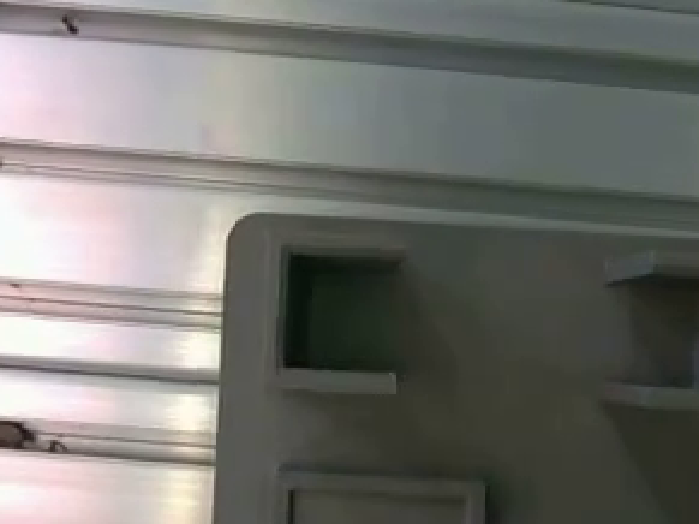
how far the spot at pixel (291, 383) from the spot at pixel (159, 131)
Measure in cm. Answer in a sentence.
distance from the spot at pixel (291, 383) to the spot at pixel (159, 131) is roughly 9.2 centimeters
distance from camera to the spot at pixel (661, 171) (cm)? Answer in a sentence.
The estimated depth of the spot at pixel (661, 171) from the camera is 28.0 centimeters.
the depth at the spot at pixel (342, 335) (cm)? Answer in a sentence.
The distance between the lens and the spot at pixel (342, 335) is 26.8 centimeters.
